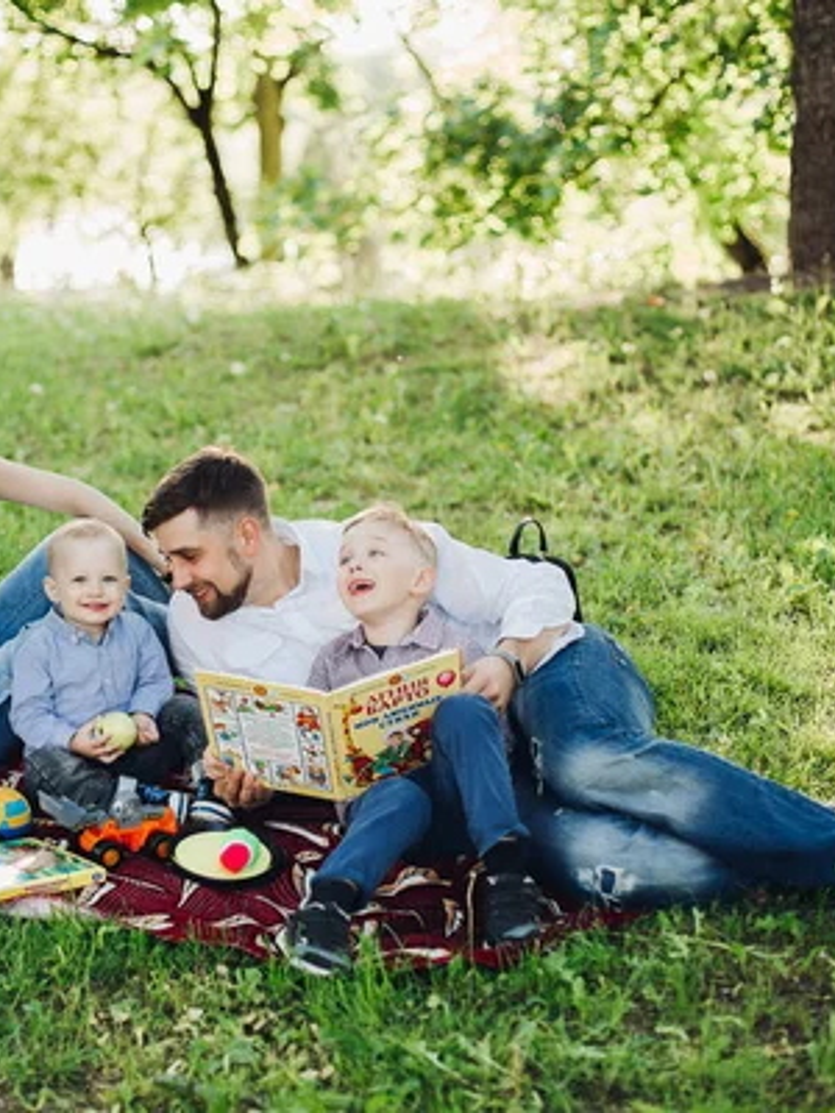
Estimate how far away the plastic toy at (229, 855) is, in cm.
379.5
